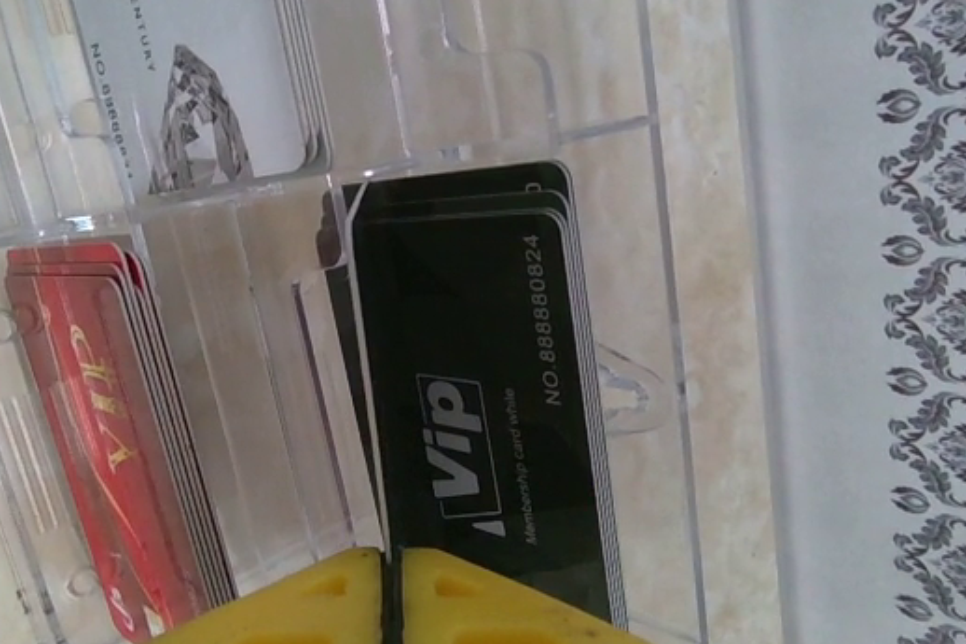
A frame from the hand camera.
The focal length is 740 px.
Query: Suppose a robot labels objects in order along a horizontal pass, and the whitish-grey card at (x=166, y=23) gets a later label than the black cards at (x=483, y=378). Did it start at the left or right?
A. right
B. left
Result: A. right
Query: Reading the scene right to left like a line of text, which comes first, the black cards at (x=483, y=378) or the whitish-grey card at (x=166, y=23)?
A. the black cards
B. the whitish-grey card
Result: A. the black cards
Query: Which of the whitish-grey card at (x=166, y=23) or the black cards at (x=483, y=378) sits with a smaller gap to the image's lower border?
A. the black cards
B. the whitish-grey card
Result: A. the black cards
Query: Relative to the red cards at (x=101, y=415), is steering to the left a move away from or toward it?
A. toward
B. away from
Result: A. toward
Query: Suppose the left side of the image were blacked out. Would the red cards at (x=101, y=415) be hidden?
A. no
B. yes
Result: B. yes
